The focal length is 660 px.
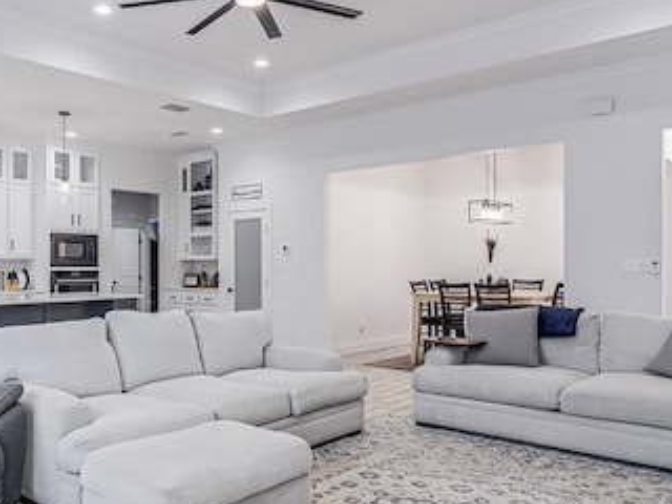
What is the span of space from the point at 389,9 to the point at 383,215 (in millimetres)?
4652

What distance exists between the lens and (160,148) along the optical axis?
9.05 meters

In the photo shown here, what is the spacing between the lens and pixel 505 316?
5263 mm

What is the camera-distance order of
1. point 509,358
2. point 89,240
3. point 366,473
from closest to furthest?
point 366,473 < point 509,358 < point 89,240

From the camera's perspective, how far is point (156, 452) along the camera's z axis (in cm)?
270

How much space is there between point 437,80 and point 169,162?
15.5 feet

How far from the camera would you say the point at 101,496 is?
2.64 m

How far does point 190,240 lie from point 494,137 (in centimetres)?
465

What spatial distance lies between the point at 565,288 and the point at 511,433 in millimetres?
2043

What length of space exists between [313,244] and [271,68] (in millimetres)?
2224

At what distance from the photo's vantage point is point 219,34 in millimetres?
5605

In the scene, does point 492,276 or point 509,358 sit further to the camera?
point 492,276

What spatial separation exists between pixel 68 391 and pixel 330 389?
1718 millimetres

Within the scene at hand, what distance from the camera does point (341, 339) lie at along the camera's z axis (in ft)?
29.0

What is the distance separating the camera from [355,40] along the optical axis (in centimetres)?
594

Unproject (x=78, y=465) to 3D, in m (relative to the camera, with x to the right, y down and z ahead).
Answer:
(-1.15, 0.95, 2.78)

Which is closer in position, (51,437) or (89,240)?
(51,437)

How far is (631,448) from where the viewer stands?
410 centimetres

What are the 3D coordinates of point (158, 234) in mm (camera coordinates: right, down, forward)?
(-2619, -253, 9461)

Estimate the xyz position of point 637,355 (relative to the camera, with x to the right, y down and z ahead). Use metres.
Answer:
(2.04, 0.73, 4.79)

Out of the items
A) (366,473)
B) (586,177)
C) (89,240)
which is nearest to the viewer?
(366,473)

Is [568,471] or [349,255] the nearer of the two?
[568,471]

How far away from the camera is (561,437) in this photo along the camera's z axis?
436 centimetres
